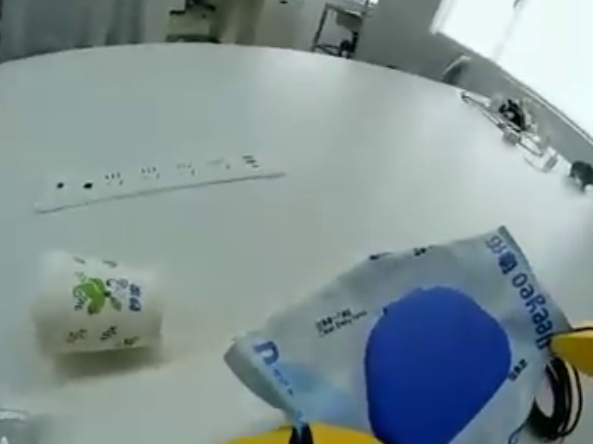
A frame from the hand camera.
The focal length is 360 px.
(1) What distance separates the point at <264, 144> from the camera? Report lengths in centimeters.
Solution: The depth is 48.3 centimeters.
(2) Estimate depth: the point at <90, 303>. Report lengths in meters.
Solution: Around 0.182 meters.
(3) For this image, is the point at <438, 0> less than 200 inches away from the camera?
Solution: Yep.
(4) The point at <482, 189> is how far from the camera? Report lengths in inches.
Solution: Depth: 24.1 inches.
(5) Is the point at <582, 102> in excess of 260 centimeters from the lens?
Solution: Nope.
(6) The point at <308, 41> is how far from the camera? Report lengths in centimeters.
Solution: Close to 338.2 centimeters.
